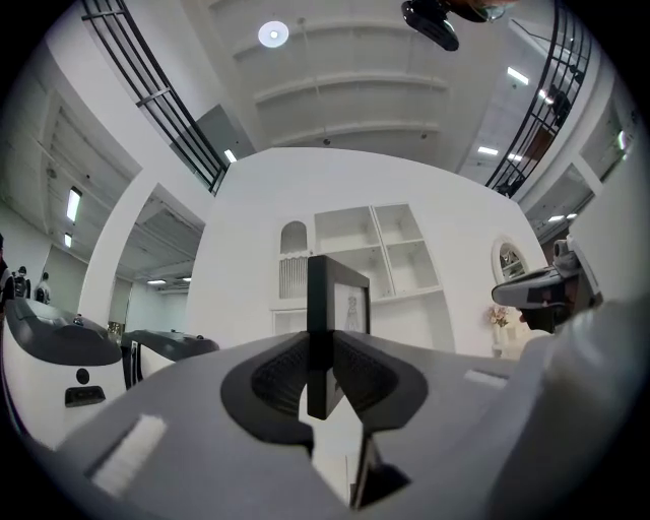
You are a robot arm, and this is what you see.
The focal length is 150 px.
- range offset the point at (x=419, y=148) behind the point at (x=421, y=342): 3.11 m
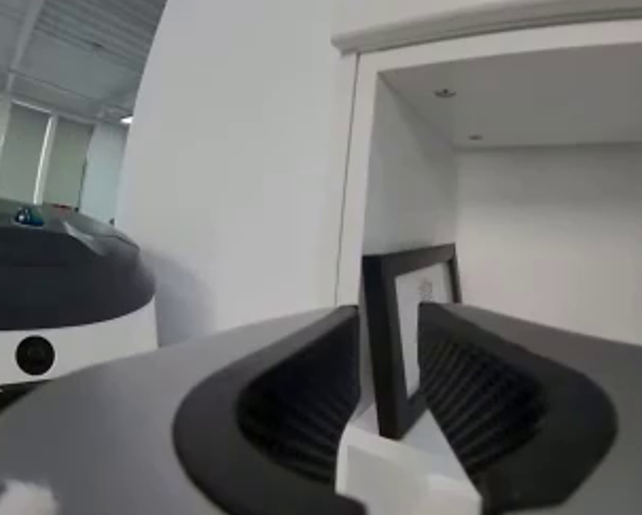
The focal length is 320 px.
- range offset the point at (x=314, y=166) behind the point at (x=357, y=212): 0.32 m
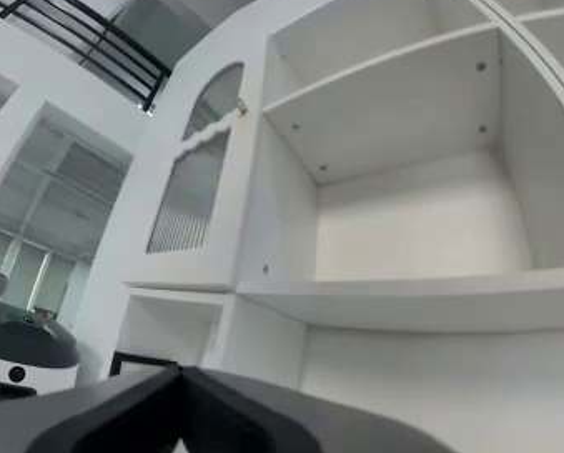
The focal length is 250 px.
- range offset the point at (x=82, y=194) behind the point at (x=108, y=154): 0.71 m
